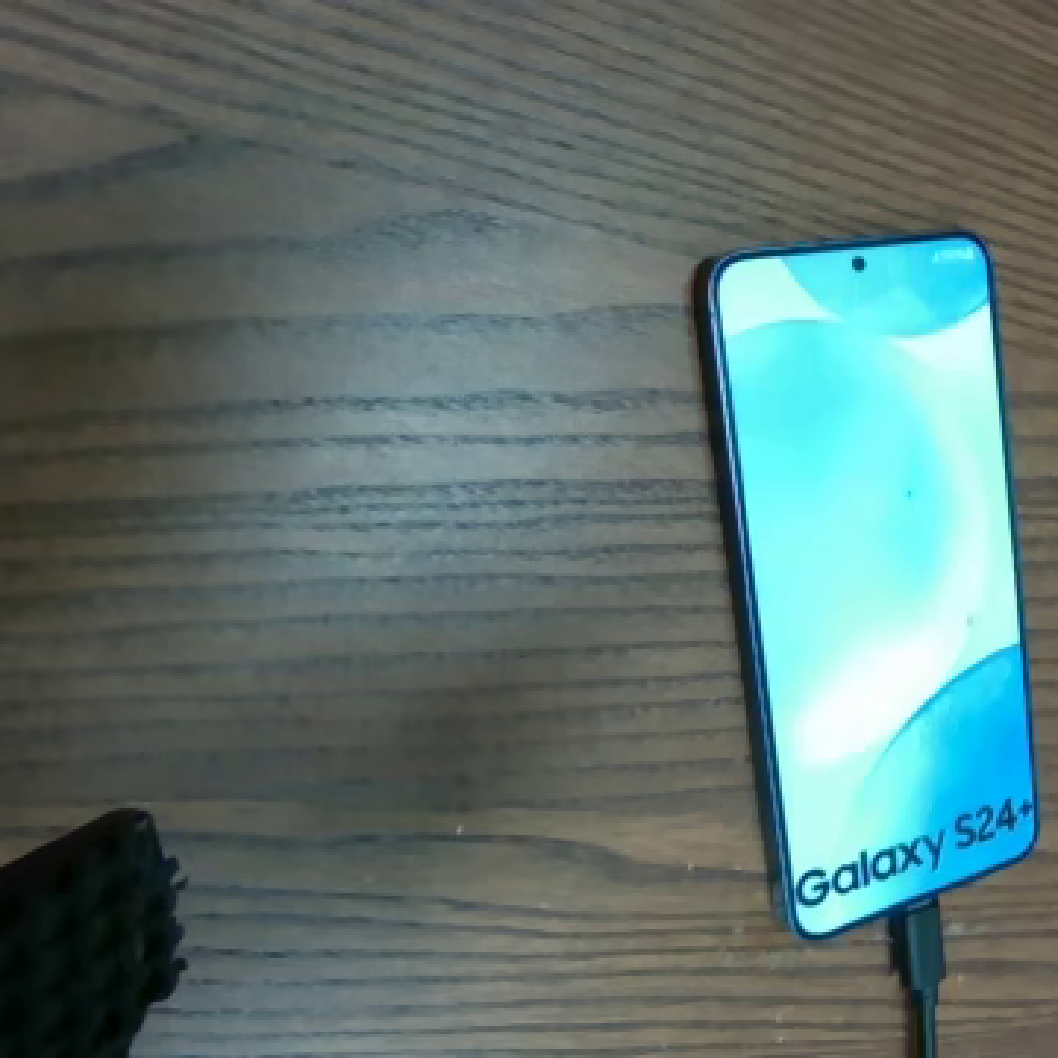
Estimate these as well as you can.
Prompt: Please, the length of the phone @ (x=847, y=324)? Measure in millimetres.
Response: I make the phone @ (x=847, y=324) about 158 millimetres.

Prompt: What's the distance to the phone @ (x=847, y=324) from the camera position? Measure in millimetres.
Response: I'd say 213 millimetres.

